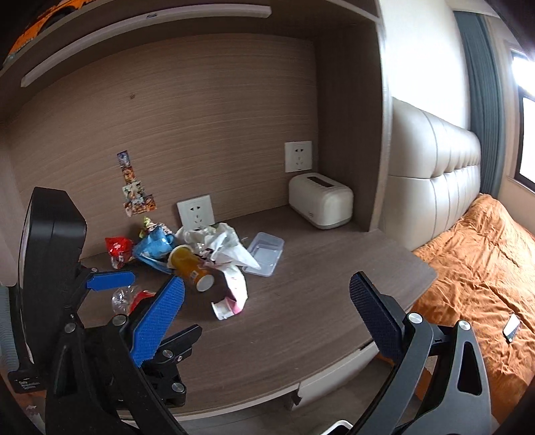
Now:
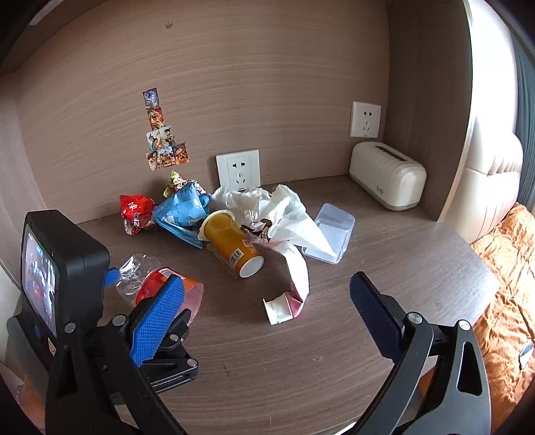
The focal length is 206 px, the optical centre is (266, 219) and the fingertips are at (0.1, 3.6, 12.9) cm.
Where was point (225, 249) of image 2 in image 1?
[186, 272]
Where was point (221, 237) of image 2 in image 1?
[183, 264]
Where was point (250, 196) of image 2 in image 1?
[202, 233]
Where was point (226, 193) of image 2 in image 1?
[185, 232]
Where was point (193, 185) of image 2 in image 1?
[160, 228]
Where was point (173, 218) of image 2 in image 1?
[148, 253]
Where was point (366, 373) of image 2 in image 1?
[294, 351]
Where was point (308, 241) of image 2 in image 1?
[242, 261]
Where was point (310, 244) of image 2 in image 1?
[243, 263]
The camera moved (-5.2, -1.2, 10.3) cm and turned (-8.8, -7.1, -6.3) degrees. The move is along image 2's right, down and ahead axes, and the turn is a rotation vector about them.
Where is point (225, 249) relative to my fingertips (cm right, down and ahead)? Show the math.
In image 1: (186, 272)
Lens distortion: too large to triangulate
Estimated depth ≈ 25.0 cm
Right of the camera = (x - centre x) * depth / focal length = (225 - 266) * 25.0 / 206 = -5.0 cm
Down from the camera = (y - centre y) * depth / focal length = (249 - 219) * 25.0 / 206 = 3.6 cm
Offset = (right, down, depth) - fingertips = (-5.0, 3.6, 25.0) - (0.1, 3.6, 12.9) = (-5.1, 0.0, 12.1) cm
Between the fingers? no
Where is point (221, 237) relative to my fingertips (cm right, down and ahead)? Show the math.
In image 1: (183, 264)
Lens distortion: too large to triangulate
Estimated depth ≈ 25.8 cm
Right of the camera ≈ -5.8 cm
Down from the camera ≈ 2.2 cm
Offset = (right, down, depth) - fingertips = (-5.8, 2.2, 25.8) - (0.1, 3.6, 12.9) = (-5.9, -1.4, 12.9) cm
Between the fingers? no
